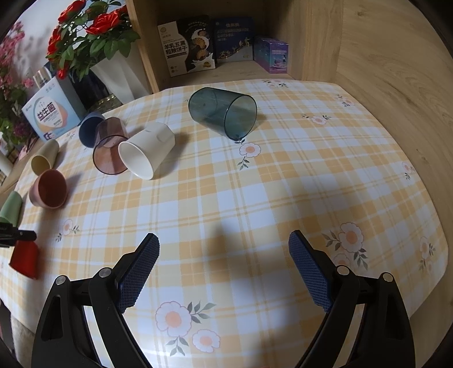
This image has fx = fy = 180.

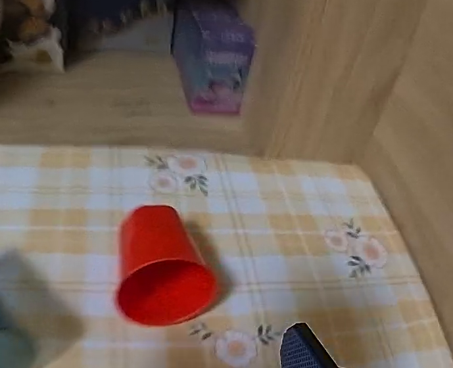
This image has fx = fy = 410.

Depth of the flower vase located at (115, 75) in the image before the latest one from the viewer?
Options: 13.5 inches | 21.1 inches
13.5 inches
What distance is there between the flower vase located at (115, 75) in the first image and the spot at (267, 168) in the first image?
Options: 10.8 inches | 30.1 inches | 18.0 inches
18.0 inches
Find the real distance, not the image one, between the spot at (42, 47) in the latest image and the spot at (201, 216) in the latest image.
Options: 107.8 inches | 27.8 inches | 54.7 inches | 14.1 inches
14.1 inches
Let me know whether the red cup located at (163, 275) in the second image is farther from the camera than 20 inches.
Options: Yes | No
No
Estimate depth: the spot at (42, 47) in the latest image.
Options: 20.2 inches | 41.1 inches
20.2 inches
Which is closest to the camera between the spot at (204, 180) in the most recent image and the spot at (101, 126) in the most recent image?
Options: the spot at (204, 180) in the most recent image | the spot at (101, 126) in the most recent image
the spot at (204, 180) in the most recent image
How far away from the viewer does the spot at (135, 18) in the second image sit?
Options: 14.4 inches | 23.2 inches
23.2 inches
